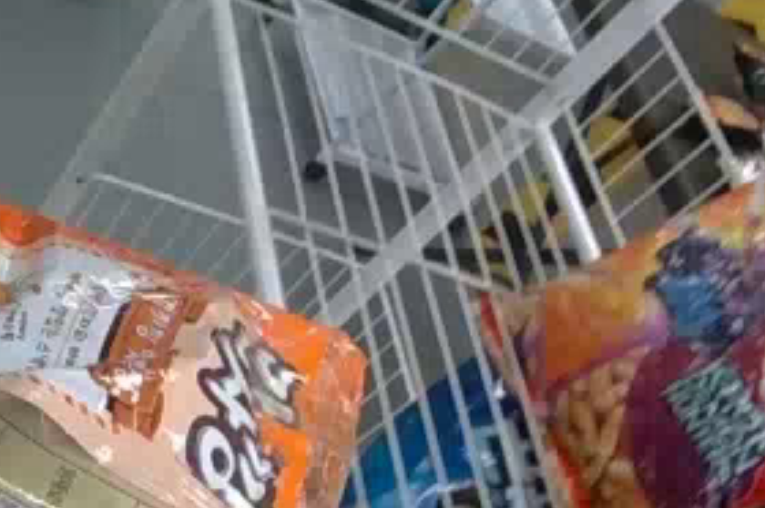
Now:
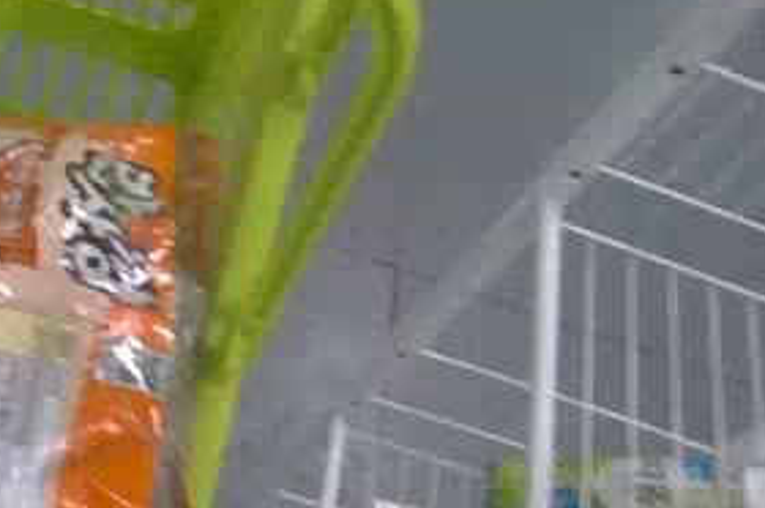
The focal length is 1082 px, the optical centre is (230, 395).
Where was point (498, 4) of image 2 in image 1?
[23, 104]
